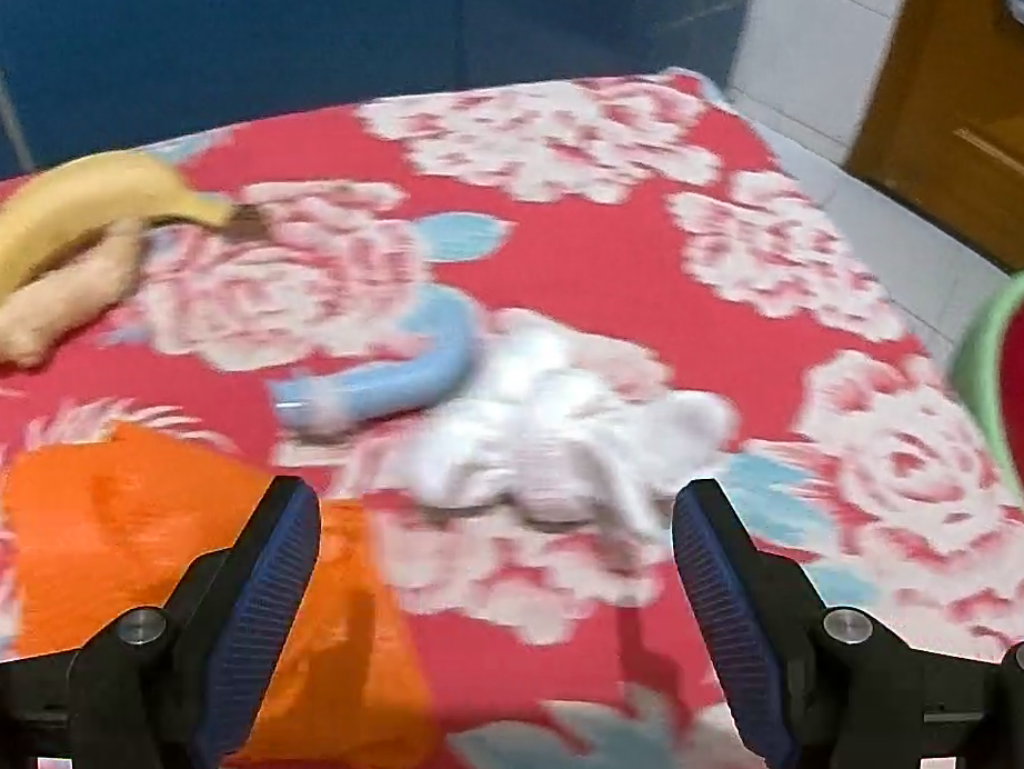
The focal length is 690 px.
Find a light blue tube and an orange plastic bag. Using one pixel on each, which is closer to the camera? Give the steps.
Light blue tube: at (385, 383), depth ≈ 21.3 cm
Orange plastic bag: at (151, 552), depth ≈ 13.5 cm
Comparison: 13.5 < 21.3
Closer to the camera: orange plastic bag
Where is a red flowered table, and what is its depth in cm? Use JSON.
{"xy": [629, 241], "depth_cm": 28.6}
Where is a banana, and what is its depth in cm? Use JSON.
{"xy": [50, 229], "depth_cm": 25.3}
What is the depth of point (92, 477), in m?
0.139
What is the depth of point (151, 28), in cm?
45.9
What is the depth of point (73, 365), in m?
0.232
